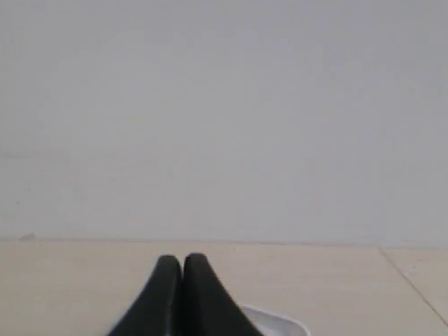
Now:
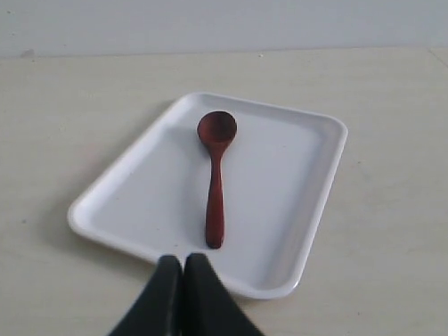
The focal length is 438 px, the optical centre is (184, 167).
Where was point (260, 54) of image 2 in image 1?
[235, 248]
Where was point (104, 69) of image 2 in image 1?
[97, 258]
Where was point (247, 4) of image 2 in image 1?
[224, 207]
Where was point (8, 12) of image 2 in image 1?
[18, 206]
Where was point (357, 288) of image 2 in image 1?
out of view
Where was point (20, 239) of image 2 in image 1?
out of view
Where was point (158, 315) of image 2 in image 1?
on the gripper
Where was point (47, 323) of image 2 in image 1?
out of view
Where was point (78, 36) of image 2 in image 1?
[77, 227]
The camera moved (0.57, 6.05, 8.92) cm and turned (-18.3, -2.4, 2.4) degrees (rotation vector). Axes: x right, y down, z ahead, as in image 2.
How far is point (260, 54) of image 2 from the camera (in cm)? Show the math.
In image 1: (235, 248)
Lens distortion: small
Corrected for the turn = (235, 248) rotated by (18.3, 2.4, -2.4) degrees = (254, 104)
Shift in y = 104 - 54 = 50 px
Pixels from centre = 104 - 167 = -63 px
Depth = (focal length * move down - pixels from centre * move ahead) / shift = (438 * 6.05 - (-63) * 8.92) / 50 = (2649.9 - (-561.96)) / 50 = 3211.86 / 50 = 64.2 cm
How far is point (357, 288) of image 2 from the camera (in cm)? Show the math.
In image 1: out of view, so can't triangulate
Depth by eye ~ 31.3 cm
